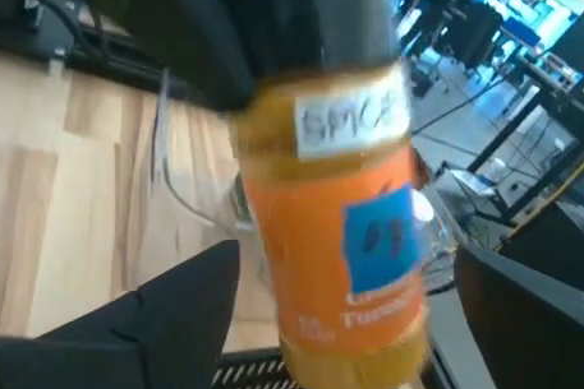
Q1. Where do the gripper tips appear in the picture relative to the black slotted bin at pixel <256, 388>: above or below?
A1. above

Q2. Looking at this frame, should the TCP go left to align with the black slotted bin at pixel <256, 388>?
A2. yes

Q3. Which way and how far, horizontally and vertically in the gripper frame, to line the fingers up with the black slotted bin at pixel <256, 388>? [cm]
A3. left 4.7 centimetres, down 14.8 centimetres

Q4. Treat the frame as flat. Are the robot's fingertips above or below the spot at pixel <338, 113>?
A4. below

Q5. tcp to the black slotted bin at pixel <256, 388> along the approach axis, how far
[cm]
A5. about 9.6 centimetres

